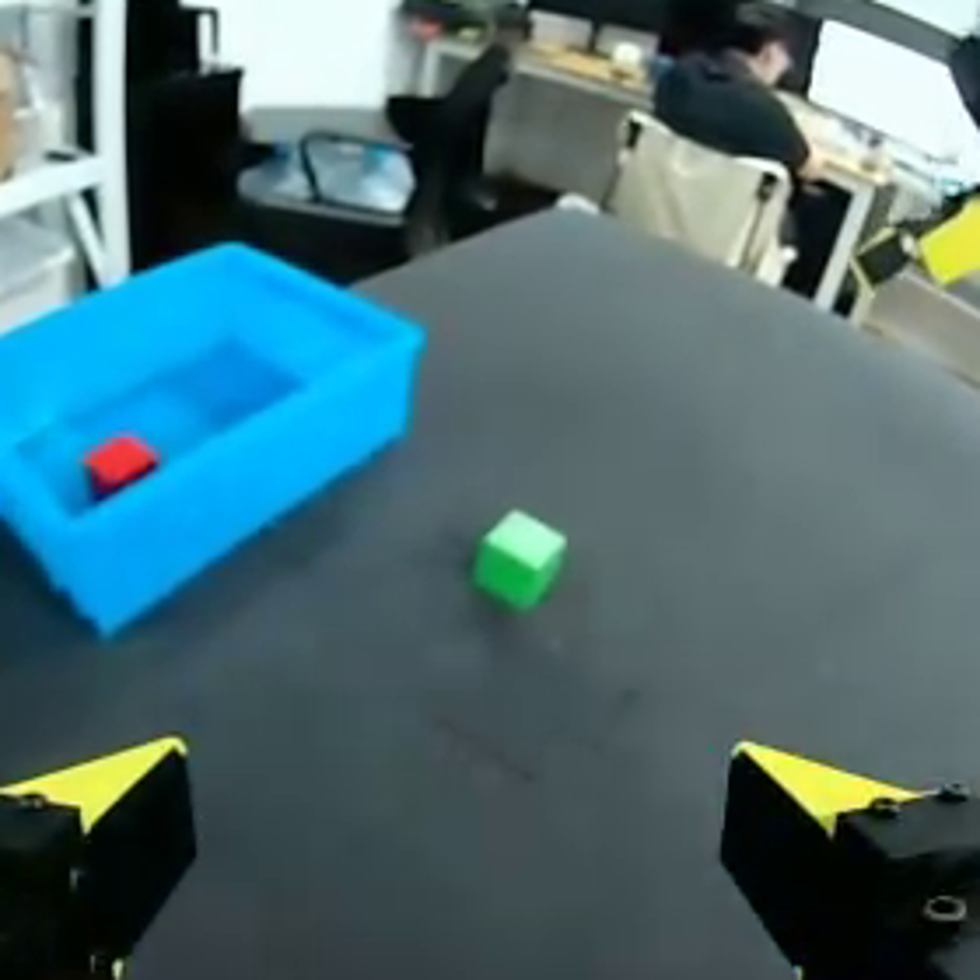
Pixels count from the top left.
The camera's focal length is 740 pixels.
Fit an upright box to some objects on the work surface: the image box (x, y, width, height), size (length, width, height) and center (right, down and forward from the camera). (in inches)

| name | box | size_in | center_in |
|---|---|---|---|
| green cube | [472, 511, 95, 98] | [1.4, 1.1, 1.1] | [0.5, 1.5, 14.0] |

